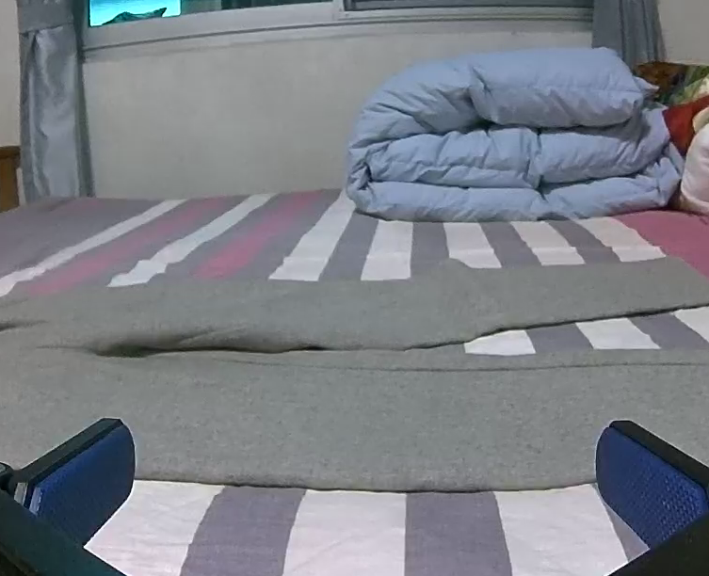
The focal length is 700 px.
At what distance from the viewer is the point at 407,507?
346mm

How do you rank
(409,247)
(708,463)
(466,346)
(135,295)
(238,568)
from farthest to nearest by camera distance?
(409,247)
(135,295)
(466,346)
(708,463)
(238,568)

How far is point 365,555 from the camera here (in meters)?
0.308

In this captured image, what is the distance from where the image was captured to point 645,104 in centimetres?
101.7

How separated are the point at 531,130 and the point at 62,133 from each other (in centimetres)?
138.0

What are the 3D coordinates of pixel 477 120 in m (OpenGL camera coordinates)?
(0.195, 0.265, -1.074)

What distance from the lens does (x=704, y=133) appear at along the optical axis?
981mm

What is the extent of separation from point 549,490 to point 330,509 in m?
0.114

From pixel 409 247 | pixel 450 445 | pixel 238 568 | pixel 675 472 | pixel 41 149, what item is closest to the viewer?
pixel 675 472

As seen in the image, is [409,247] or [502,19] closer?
[409,247]

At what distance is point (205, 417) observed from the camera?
0.458 metres

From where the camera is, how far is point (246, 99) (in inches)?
76.09

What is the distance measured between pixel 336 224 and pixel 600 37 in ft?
3.920

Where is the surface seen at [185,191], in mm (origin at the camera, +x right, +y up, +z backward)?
(-496, 279, -1991)

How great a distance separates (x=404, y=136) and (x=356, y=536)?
84.3cm

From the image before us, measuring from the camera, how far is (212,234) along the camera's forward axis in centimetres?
106.9

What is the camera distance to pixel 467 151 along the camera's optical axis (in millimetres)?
1068

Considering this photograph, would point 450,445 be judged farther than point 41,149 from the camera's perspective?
No

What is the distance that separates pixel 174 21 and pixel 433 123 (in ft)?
3.869

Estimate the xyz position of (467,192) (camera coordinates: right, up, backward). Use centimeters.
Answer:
(17.5, 14.7, -106.7)

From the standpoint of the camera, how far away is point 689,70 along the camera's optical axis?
1.123 metres

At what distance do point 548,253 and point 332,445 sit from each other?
49.5 centimetres

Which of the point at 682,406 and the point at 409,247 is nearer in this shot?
the point at 682,406
